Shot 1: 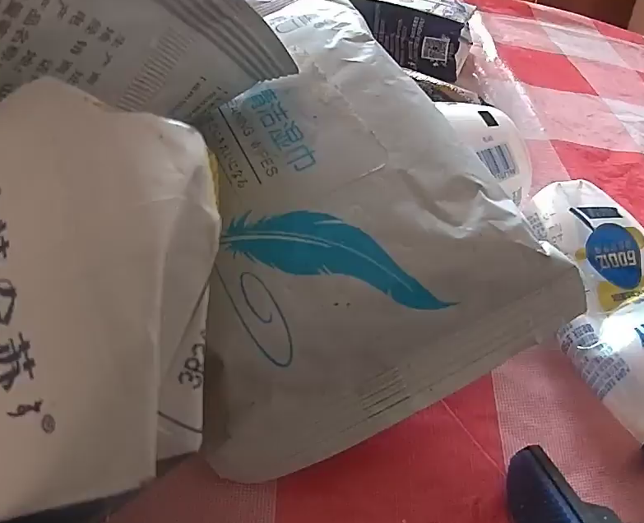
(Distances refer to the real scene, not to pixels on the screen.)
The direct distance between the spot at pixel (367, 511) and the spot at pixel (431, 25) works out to 213 millimeters.
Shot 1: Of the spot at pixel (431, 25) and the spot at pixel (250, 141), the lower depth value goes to the spot at pixel (250, 141).
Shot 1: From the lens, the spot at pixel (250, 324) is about 99 millimeters away.
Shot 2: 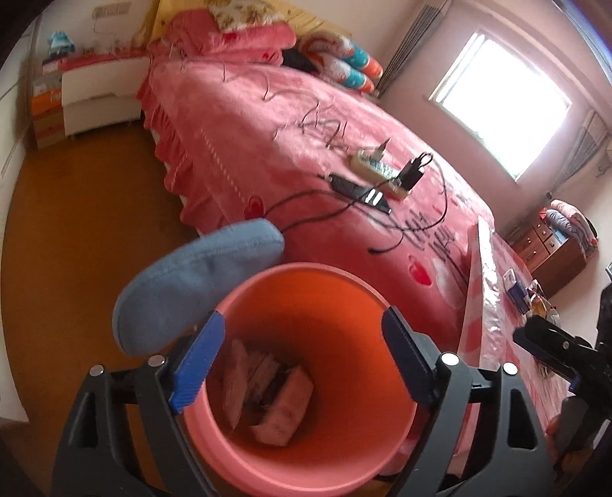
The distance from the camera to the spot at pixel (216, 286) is 238 millimeters.
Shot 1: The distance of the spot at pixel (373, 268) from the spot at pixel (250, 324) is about 27 millimeters.
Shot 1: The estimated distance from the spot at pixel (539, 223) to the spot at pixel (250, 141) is 90 millimeters.
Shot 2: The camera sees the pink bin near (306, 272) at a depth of 225 millimeters.
